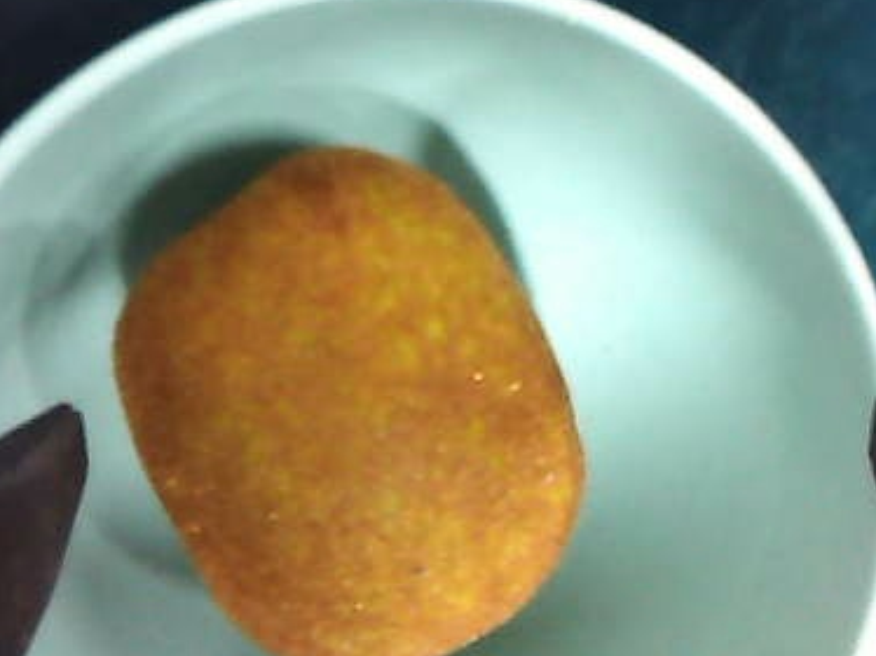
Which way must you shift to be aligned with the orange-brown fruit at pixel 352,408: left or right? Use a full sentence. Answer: With respect to the fingers, the orange-brown fruit at pixel 352,408 is located on the left.
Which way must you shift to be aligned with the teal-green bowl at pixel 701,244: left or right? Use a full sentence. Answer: With respect to the fingers, the teal-green bowl at pixel 701,244 is located on the right.
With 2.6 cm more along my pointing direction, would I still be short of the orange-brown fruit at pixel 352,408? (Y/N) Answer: N
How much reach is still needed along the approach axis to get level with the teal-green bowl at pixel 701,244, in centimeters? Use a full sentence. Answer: The remaining forward travel before the fingers are even with the teal-green bowl at pixel 701,244 is 4.2 cm.
